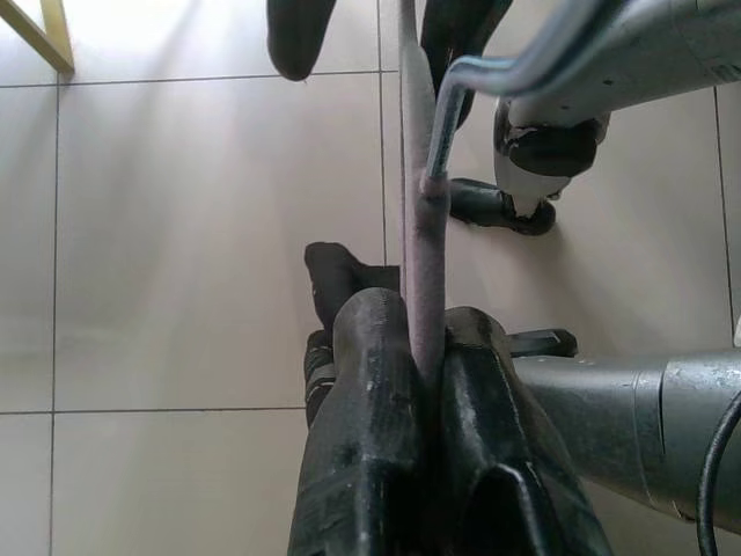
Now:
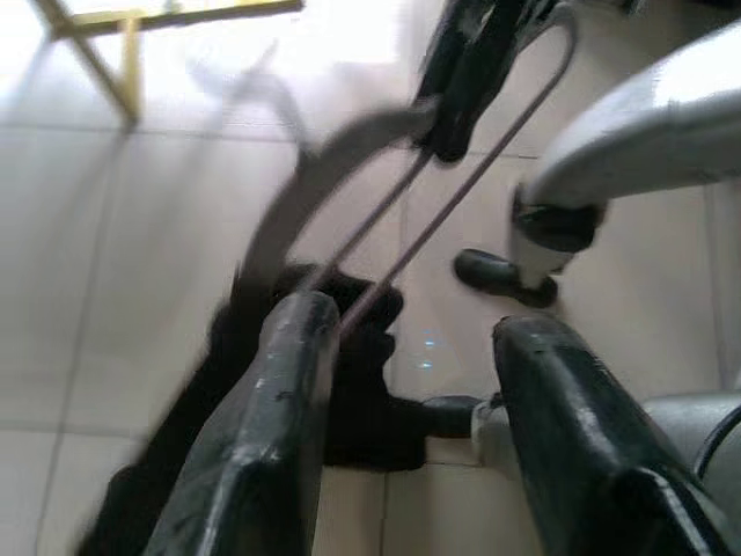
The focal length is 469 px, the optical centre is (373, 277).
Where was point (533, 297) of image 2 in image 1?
[527, 224]
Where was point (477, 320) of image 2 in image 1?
[470, 254]
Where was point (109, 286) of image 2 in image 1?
[75, 258]
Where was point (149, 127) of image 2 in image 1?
[89, 77]
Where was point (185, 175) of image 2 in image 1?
[137, 127]
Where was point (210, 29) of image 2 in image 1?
out of view
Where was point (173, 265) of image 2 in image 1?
[139, 229]
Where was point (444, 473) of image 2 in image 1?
hidden
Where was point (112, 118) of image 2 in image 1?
[44, 70]
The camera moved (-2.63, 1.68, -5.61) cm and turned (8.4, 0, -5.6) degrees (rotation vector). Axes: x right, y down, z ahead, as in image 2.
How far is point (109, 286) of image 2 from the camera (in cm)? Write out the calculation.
Match in image 1: (75, 258)
Lens distortion: small
Corrected for the turn = (75, 258) rotated by (-8.4, 0, 5.6) degrees = (75, 298)
Disparity in x = 75 - 109 = -34 px
Pixels from centre = 75 - 373 = -298 px
Depth = (focal length · move right - pixels from centre · move ahead) / disparity = (469 · (-2.63) - (-298) · (-5.61)) / (-34) = (-1233.47 - 1671.78) / (-34) = -2905.25 / (-34) = 85.4 cm
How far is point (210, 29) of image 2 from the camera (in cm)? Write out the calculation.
Match in image 1: out of view, so can't triangulate
Estimated depth ≈ 91.2 cm
